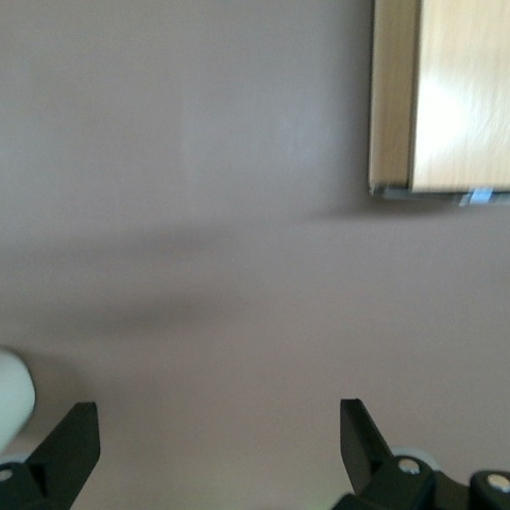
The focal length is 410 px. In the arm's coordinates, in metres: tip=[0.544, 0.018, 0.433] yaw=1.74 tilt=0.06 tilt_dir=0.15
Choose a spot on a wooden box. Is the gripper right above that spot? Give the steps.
Wooden box: at (483, 96)
Going straight down, the gripper lands at: (243, 236)
Gap right in the picture ≈ 0.250 m
Gap up in the picture ≈ 0.157 m
Picture right, in the arm's axes = (cos(yaw), sin(yaw)) = (cos(1.74), sin(1.74)) = (-0.168, 0.986)
Picture up, in the arm's axes = (-sin(yaw), cos(yaw)) = (-0.986, -0.168)
Move = gap right * picture right + gap up * picture up = 0.250 * (-0.168, 0.986) + 0.157 * (-0.986, -0.168) = (-0.197, 0.220) m
Goal = tip + move = (0.544, 0.018) + (-0.197, 0.220) = (0.347, 0.238) m
Length of the move = sqrt((-0.197)^2 + 0.220^2) = 0.295 m
Lined up (within 0.02 m)? 0.295 >= 0.02, so no
